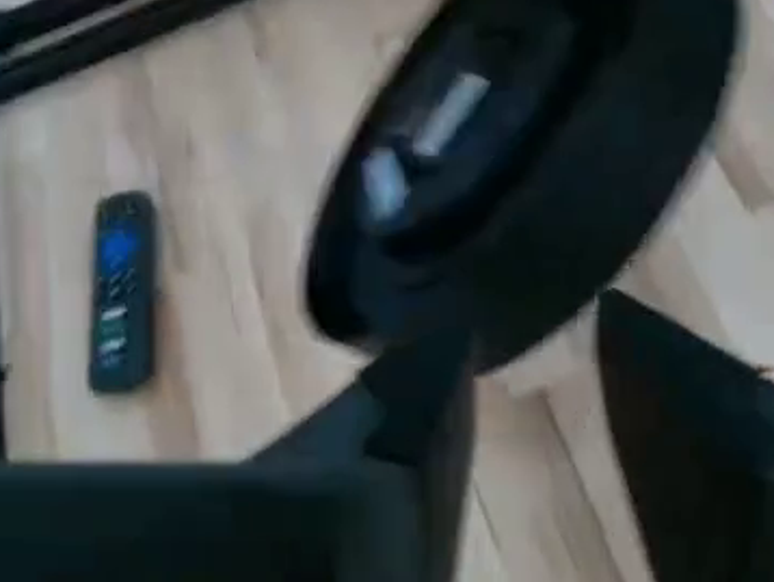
Q: What gripper opening do I need for the remote near (124,217)?
A: ~1.8 in
Q: What is the depth value of the remote near (124,217)?
A: ~21.1 in
